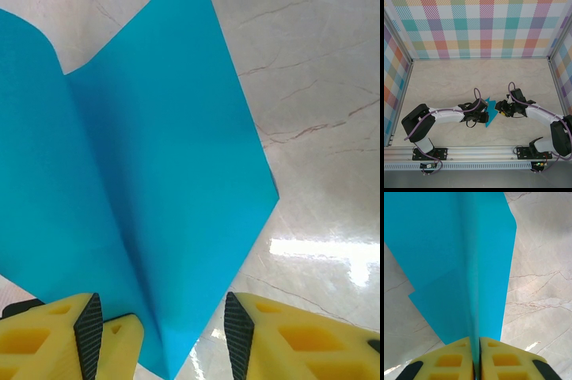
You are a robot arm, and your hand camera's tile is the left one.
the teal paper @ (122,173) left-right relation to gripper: left
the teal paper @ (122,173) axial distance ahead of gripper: 9 cm
